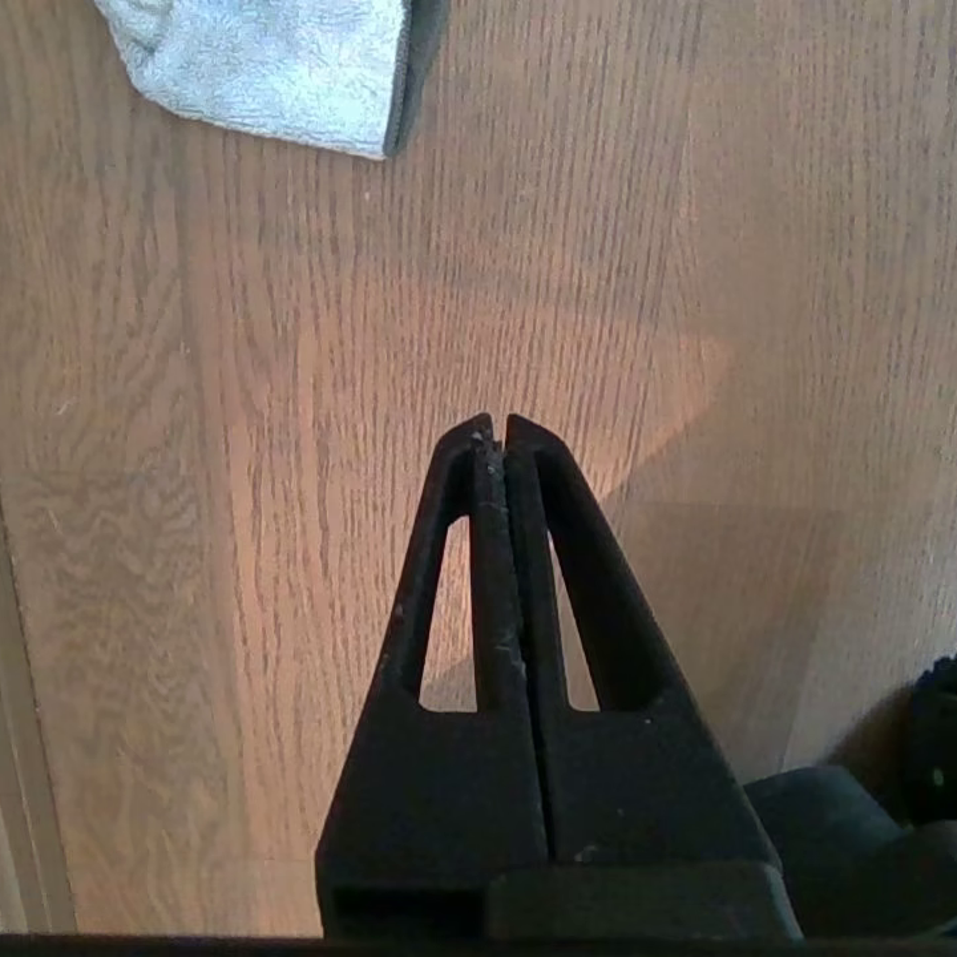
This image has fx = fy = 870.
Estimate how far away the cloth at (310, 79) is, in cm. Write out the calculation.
Physical size ≈ 12.7 cm
Edges: (132, 79), (406, 79)
Size in the image = 406 - 132 = 274 px
Depth = focal length × physical size / size in the image = 870 × 12.7 / 274 = 40.3 cm
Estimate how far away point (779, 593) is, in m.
0.536
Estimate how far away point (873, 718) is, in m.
0.570
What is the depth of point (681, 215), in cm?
44.5
